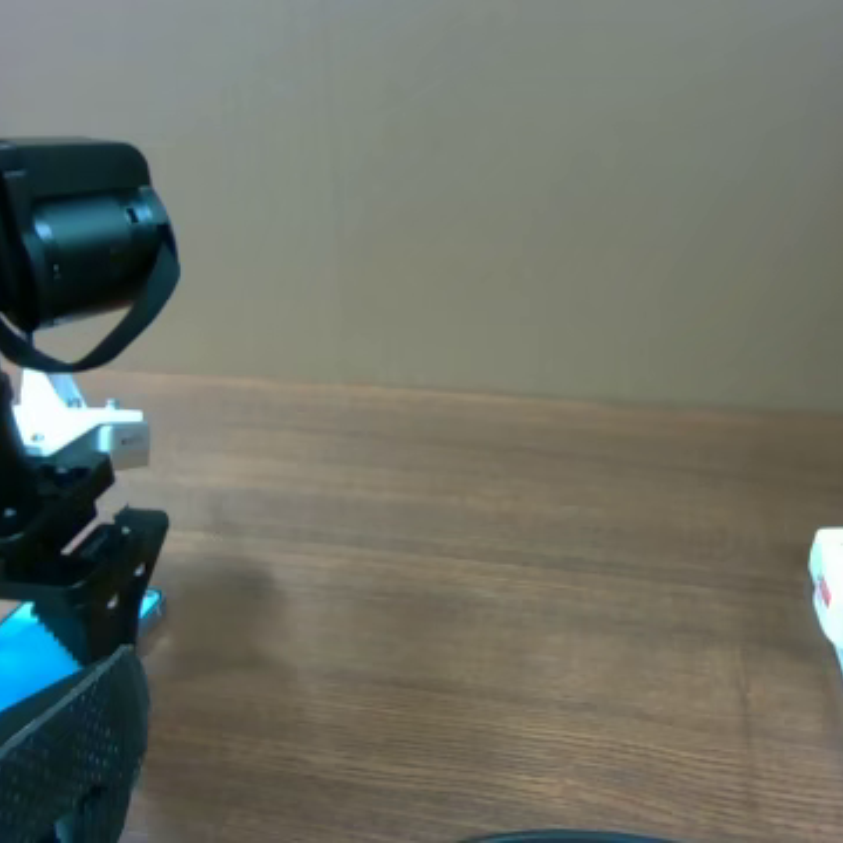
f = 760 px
Forward distance along the gripper's axis, fingertips to the phone? Answer: 189 millimeters
Give the lateral move that would center the gripper on the phone. Answer: left: 226 millimeters
